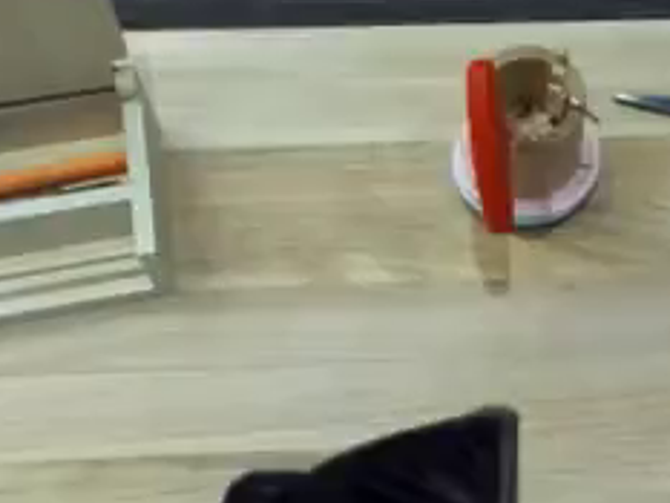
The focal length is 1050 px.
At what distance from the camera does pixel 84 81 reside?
584 millimetres

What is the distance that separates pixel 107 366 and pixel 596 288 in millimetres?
251

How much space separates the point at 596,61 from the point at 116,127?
0.275m

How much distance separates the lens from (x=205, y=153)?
61.1 centimetres

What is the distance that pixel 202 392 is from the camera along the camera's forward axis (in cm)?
53.5

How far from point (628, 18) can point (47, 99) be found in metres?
1.373

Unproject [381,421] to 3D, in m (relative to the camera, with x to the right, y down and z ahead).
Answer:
(0.023, 0.083, 0.515)

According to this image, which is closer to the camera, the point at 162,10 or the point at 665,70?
the point at 665,70

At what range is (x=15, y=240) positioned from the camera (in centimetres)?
56.5

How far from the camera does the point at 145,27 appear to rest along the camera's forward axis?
186.2 centimetres

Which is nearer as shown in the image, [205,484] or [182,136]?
[205,484]

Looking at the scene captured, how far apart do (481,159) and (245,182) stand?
0.180 m

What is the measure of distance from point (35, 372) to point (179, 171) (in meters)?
0.134

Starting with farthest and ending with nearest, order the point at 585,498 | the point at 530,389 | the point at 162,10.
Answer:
the point at 162,10 → the point at 530,389 → the point at 585,498

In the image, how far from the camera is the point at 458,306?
542 millimetres

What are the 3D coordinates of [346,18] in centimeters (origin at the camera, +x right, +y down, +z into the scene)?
(2.6, -38.9, 183.0)

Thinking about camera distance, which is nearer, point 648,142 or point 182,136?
point 648,142

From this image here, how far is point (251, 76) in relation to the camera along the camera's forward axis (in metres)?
0.637

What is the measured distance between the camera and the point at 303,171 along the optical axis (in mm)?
598

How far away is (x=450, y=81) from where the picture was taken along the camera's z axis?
2.031 feet

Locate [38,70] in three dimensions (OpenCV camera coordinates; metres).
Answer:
(-0.145, -0.090, 0.575)

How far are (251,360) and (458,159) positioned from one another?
15.4cm

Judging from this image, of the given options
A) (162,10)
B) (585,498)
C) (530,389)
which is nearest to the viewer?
(585,498)
